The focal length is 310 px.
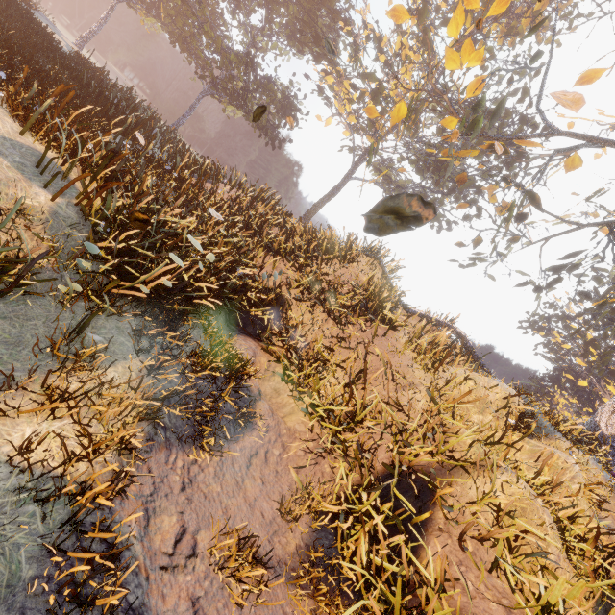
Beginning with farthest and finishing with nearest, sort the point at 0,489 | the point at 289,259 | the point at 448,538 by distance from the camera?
the point at 289,259 > the point at 448,538 > the point at 0,489

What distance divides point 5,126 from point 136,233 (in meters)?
3.04

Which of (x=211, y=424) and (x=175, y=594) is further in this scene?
(x=211, y=424)

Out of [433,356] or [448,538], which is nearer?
[448,538]

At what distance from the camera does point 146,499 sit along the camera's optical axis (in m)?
4.08

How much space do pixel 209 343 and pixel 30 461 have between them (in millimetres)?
4251

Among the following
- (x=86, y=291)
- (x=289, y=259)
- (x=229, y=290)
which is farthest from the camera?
(x=289, y=259)

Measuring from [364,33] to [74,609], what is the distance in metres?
30.4

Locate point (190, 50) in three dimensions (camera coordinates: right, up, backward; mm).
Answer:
(-10952, 24112, -28844)

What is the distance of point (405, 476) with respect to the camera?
6527 mm

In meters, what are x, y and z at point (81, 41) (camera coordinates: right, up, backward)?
(-22.89, 26.88, -31.11)

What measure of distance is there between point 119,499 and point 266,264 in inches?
325

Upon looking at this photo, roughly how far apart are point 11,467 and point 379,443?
6317 mm

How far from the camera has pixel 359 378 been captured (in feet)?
26.6

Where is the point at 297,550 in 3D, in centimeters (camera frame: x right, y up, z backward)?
(-17, -401, -508)

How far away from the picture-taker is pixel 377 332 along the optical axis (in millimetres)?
10609

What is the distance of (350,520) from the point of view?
216 inches

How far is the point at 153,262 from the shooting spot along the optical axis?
674 centimetres

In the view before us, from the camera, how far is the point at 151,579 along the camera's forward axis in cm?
338

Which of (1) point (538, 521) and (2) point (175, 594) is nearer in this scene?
(2) point (175, 594)

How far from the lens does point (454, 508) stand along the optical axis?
18.5ft

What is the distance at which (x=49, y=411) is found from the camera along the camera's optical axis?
3.55 meters

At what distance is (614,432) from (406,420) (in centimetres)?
1245
